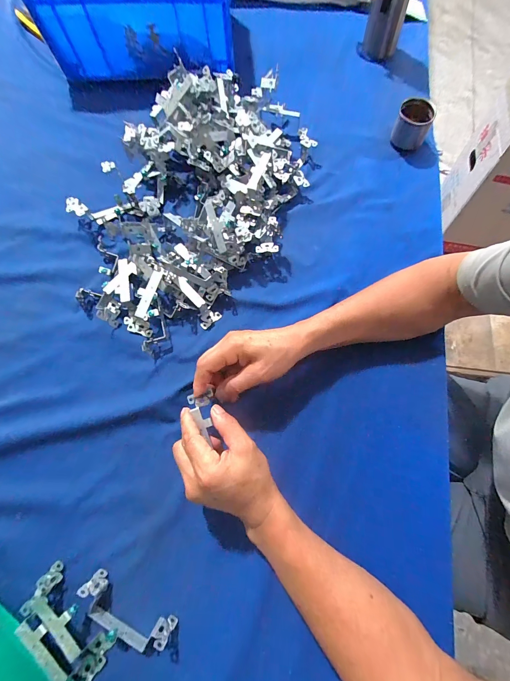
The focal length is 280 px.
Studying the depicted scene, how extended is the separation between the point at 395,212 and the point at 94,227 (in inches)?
19.61

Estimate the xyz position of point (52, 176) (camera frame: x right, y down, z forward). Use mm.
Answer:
(-338, -273, 531)

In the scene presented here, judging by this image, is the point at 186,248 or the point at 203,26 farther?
the point at 203,26

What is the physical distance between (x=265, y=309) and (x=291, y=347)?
0.112 m

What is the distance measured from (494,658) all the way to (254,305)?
4.100 feet

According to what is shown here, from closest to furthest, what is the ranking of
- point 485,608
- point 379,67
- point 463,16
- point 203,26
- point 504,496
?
point 504,496
point 485,608
point 203,26
point 379,67
point 463,16

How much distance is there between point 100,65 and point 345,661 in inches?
37.78

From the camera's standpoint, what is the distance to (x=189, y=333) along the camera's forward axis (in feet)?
1.360

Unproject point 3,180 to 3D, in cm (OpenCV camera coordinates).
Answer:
(-41.6, -26.2, 53.1)

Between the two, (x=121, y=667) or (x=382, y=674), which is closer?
(x=382, y=674)

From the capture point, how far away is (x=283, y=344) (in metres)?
0.327

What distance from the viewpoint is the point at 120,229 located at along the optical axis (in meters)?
0.474

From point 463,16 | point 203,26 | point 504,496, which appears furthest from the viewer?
point 463,16

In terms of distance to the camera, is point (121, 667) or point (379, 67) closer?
point (121, 667)

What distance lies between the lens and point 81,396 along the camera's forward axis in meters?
0.387

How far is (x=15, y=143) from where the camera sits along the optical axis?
0.563m

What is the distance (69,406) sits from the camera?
0.380 metres

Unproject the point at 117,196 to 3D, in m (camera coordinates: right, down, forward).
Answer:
(-0.218, -0.228, 0.495)

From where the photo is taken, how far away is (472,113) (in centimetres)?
150.0

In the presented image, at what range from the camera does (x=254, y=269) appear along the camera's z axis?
1.478 ft

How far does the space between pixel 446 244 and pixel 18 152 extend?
130.5 centimetres

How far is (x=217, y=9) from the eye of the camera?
20.83 inches

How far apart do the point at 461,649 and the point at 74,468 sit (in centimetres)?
120.9
